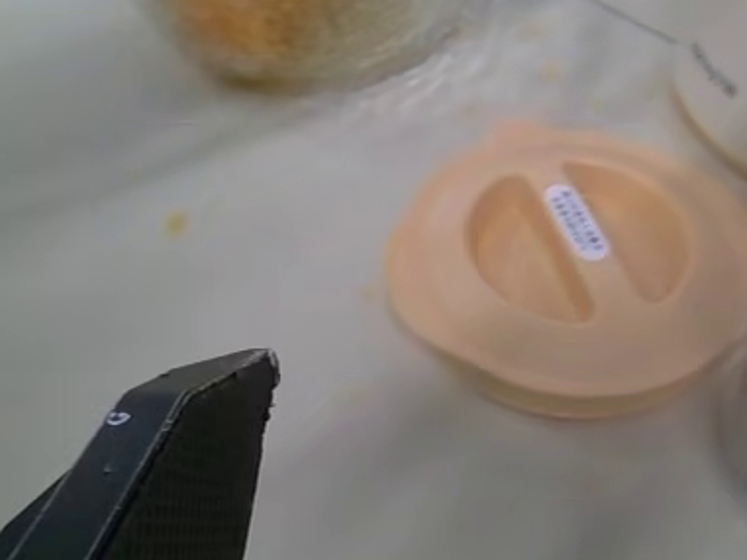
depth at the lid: 10.7 in
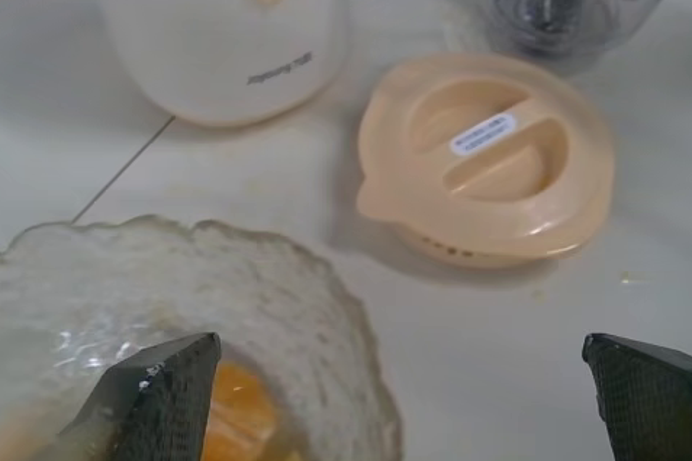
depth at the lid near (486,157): 11.0 in
